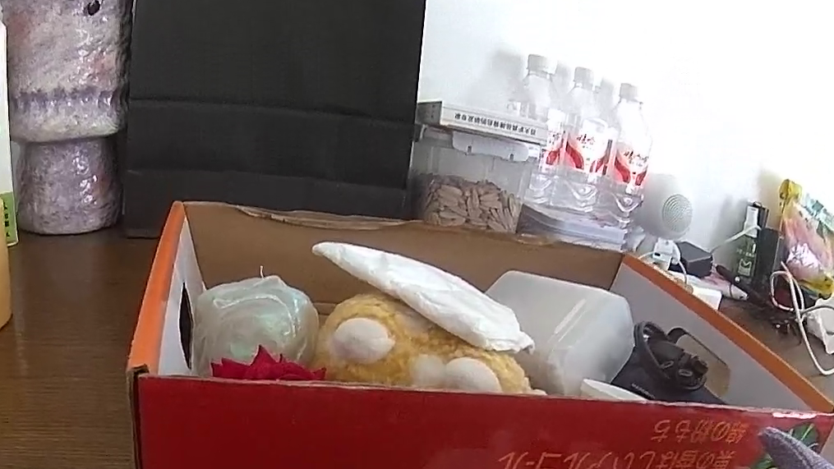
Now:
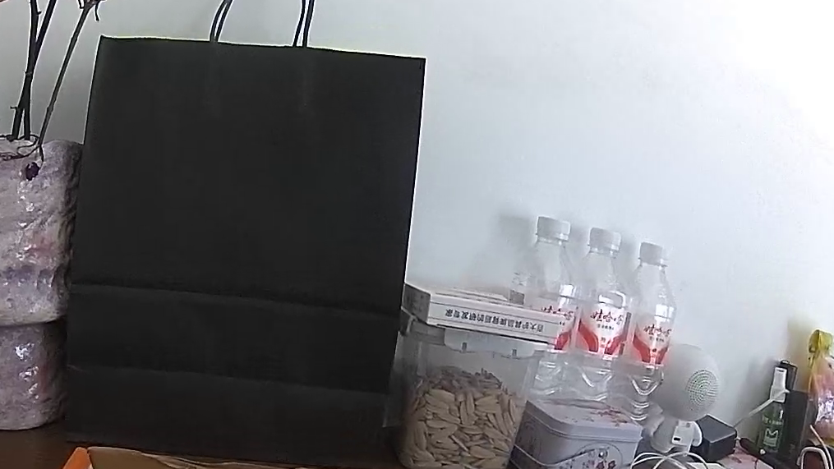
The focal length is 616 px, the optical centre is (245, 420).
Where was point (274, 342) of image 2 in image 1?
[308, 144]
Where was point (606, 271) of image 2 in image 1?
[589, 103]
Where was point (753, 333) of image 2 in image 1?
[726, 176]
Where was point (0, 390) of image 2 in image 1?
[63, 198]
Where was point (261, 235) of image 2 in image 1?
[295, 57]
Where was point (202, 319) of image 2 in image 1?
[246, 126]
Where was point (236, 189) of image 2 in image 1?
[272, 20]
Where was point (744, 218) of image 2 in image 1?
[717, 73]
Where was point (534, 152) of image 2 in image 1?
[524, 1]
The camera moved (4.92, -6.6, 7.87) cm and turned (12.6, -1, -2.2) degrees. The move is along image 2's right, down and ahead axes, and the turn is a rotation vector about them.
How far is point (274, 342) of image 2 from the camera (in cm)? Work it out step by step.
In image 1: (308, 144)
Lens distortion: too large to triangulate
Depth ≈ 45.9 cm
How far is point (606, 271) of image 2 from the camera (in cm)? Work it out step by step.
In image 1: (589, 103)
Lens distortion: too large to triangulate
Depth ≈ 51.4 cm
